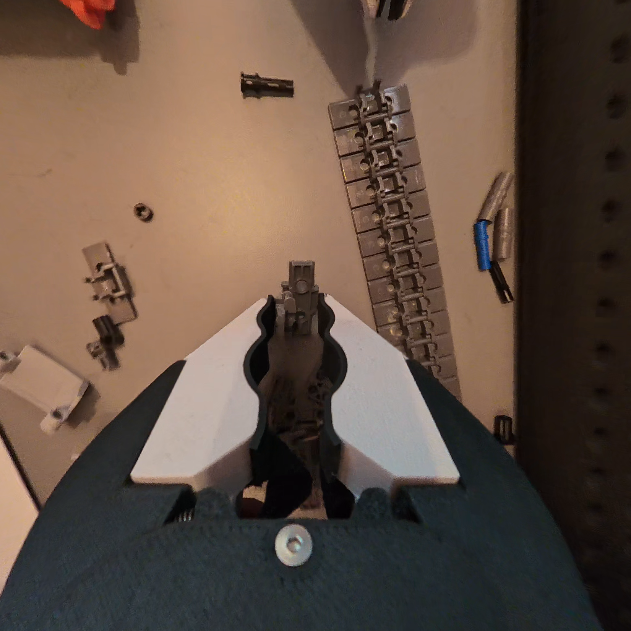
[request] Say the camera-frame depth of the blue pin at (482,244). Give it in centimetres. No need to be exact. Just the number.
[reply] 16
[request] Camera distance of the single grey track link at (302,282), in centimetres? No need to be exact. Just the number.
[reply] 14
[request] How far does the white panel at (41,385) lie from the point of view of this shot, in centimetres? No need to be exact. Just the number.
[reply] 14
